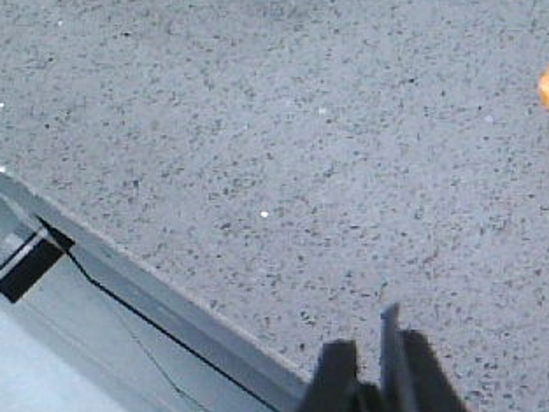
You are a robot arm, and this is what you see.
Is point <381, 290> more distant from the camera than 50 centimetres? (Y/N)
N

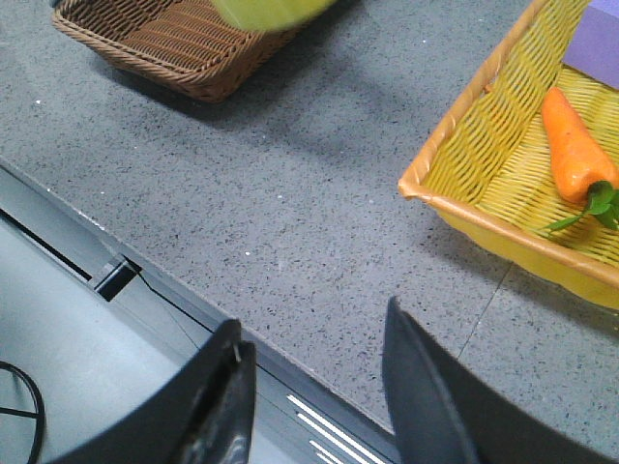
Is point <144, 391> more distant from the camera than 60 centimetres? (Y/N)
Y

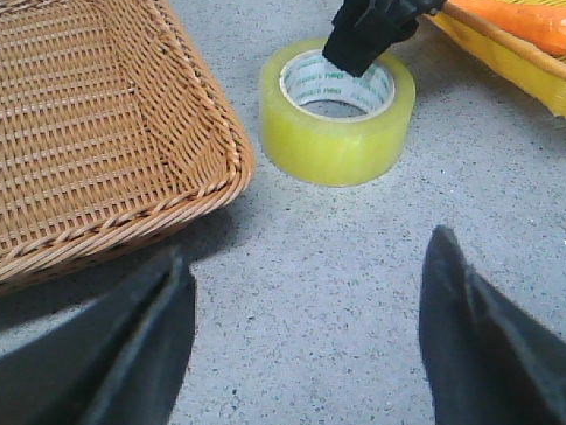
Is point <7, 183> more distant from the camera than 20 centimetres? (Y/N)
Y

